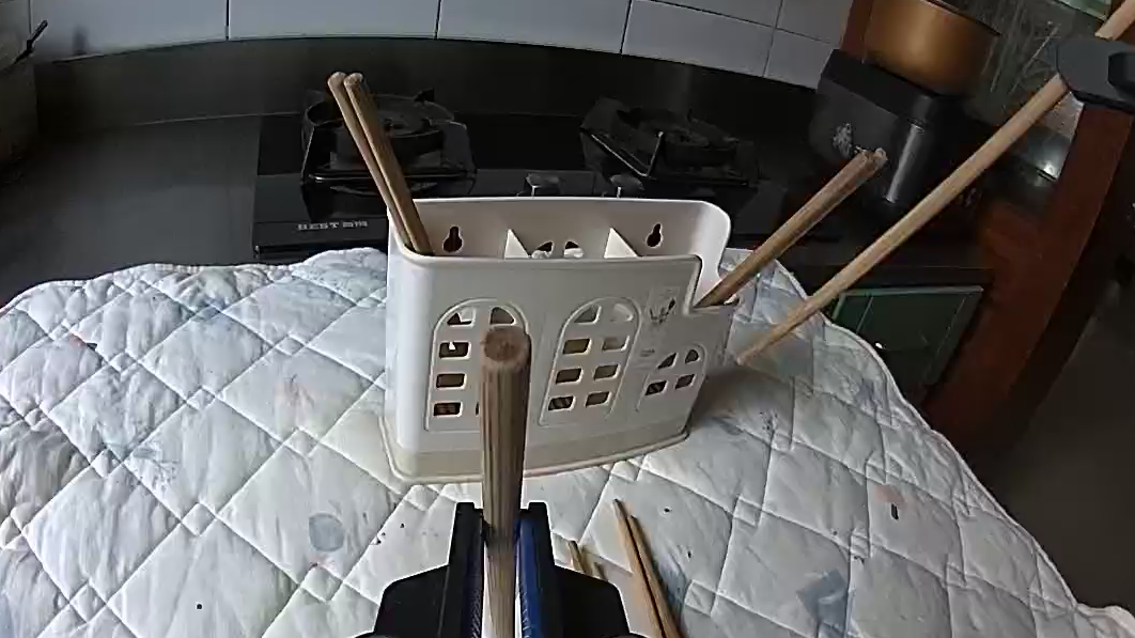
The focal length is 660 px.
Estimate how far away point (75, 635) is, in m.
0.248
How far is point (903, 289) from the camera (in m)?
0.832
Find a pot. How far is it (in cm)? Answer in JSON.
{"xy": [921, 37], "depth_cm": 76.4}
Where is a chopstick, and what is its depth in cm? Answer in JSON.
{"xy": [868, 164], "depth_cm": 25.0}
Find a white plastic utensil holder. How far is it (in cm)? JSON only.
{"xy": [601, 284], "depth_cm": 31.1}
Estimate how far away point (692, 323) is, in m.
0.353
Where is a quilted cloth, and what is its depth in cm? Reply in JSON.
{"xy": [161, 486], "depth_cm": 33.2}
